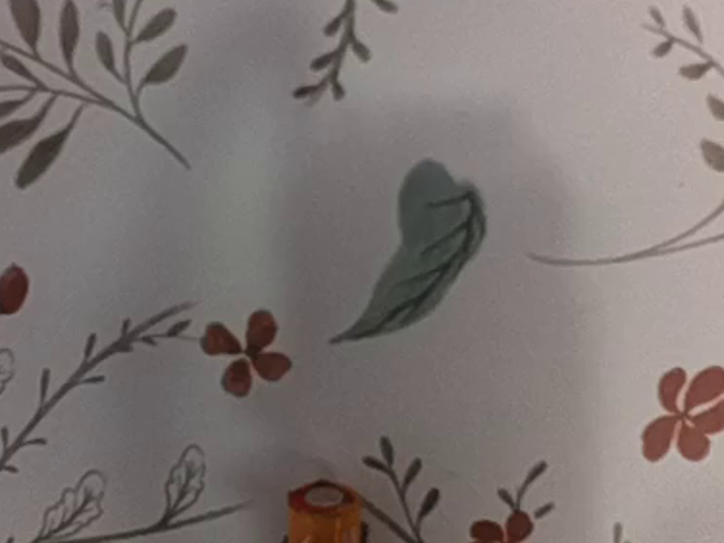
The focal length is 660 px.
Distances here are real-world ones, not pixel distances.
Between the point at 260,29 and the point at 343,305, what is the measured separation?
0.04 m

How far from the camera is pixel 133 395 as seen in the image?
0.09 metres

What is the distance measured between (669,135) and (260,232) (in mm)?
60

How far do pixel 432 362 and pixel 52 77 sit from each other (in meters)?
0.07

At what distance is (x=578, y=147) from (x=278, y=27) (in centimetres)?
4.5

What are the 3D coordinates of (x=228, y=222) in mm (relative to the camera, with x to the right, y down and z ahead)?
(-19, -7, 90)

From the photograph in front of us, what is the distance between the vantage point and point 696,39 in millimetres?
85

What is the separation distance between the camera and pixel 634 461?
93 millimetres

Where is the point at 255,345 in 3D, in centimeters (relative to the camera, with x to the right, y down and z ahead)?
(-1.5, 1.1, 9.2)

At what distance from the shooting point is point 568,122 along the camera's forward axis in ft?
0.29

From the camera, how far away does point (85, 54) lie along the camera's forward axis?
0.285ft

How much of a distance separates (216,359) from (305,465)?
0.80 inches

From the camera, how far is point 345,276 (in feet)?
0.30

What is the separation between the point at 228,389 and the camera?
9.3cm

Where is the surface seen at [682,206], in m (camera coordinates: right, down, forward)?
(0.047, -0.009, 0.088)

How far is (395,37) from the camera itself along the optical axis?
0.283 feet

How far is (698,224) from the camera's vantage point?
0.09 metres
